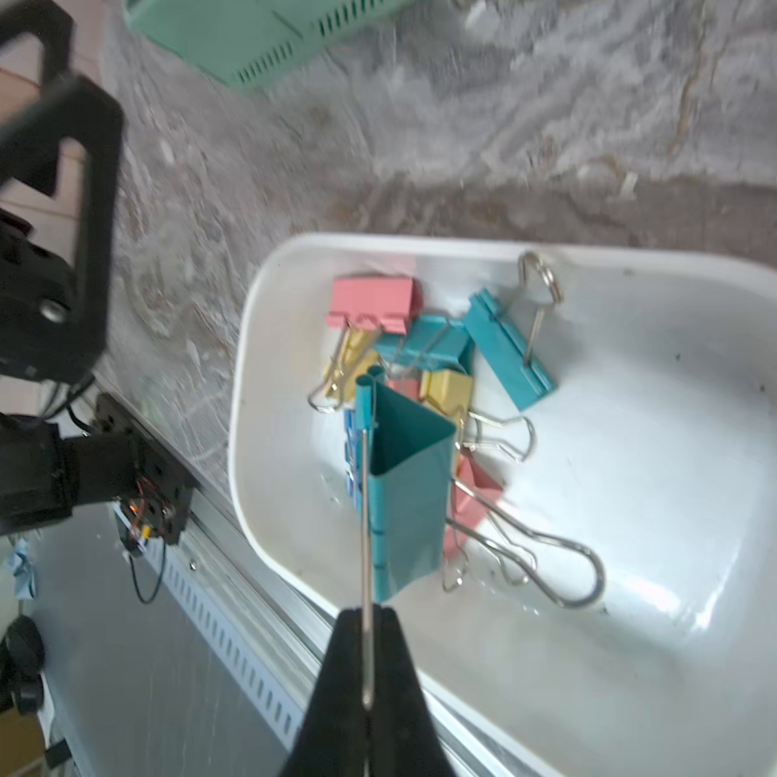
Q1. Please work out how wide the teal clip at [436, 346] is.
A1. 2.7 cm

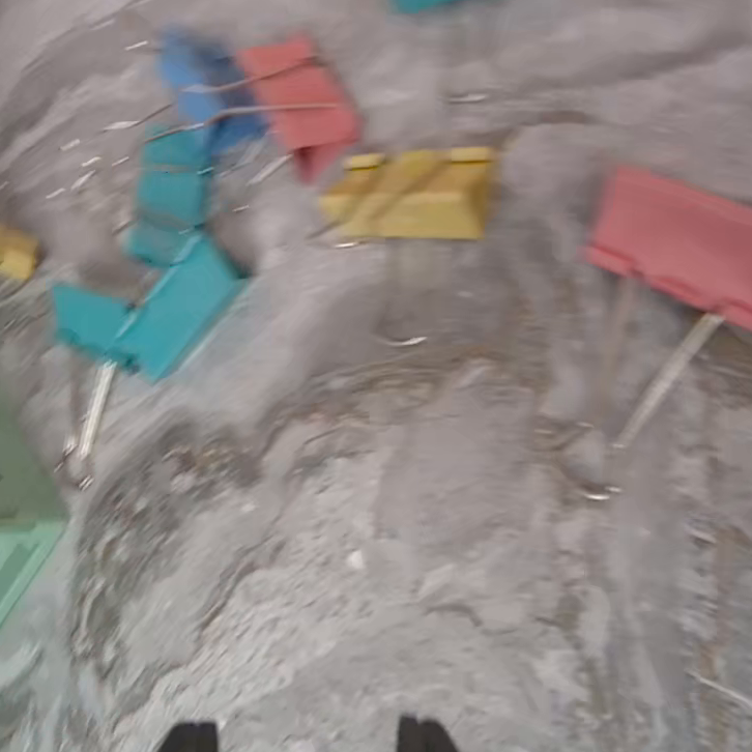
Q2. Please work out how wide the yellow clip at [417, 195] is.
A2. 2.8 cm

